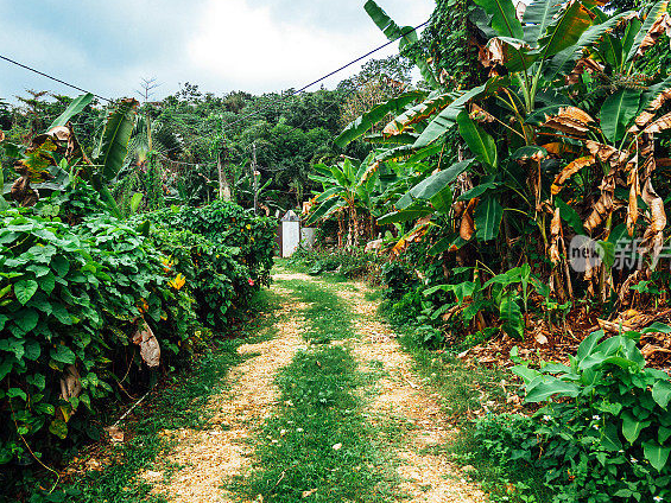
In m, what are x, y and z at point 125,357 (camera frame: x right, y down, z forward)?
(-1.87, 0.95, 3.76)

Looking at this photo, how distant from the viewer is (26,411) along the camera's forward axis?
247 centimetres

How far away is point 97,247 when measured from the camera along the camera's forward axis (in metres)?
3.57

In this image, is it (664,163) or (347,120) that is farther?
(347,120)

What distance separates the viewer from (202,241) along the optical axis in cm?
588

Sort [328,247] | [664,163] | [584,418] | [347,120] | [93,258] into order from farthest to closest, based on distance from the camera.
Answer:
[347,120] > [328,247] > [664,163] > [93,258] > [584,418]

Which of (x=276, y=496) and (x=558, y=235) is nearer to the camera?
(x=276, y=496)

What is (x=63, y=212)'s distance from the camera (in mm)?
4715

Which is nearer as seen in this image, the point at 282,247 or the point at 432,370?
the point at 432,370

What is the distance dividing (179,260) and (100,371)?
178 cm

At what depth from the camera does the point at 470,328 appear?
527 cm

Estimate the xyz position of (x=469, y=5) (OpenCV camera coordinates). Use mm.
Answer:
(1770, -3230, 5254)

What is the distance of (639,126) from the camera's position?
157 inches

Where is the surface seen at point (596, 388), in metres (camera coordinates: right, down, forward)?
(1.59, 0.83, 2.38)

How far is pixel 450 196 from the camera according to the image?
5.05m

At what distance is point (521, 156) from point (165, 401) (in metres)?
4.47

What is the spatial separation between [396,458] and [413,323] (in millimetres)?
3170

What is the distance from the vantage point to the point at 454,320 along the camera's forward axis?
5429mm

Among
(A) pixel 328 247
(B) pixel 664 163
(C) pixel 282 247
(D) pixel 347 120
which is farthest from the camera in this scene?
(D) pixel 347 120

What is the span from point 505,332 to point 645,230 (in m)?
1.81

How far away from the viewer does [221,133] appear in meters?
19.0

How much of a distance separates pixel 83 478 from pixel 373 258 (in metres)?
8.71

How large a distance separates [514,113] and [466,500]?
13.2ft
